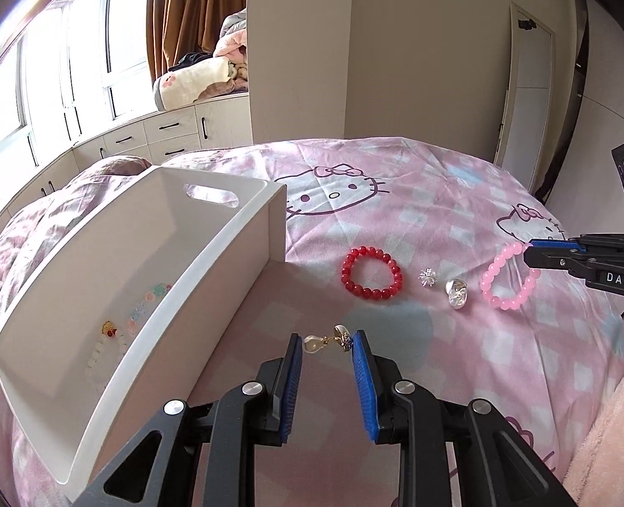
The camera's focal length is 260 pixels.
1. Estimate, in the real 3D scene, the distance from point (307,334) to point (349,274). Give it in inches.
About 3.2 inches, straight-line.
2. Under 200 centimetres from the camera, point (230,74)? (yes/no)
yes
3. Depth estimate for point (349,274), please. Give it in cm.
Depth: 27.0 centimetres.
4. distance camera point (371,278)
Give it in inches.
Maybe 10.5 inches.
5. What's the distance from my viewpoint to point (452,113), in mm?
It's 979 millimetres away.
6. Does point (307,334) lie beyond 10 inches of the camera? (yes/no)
no
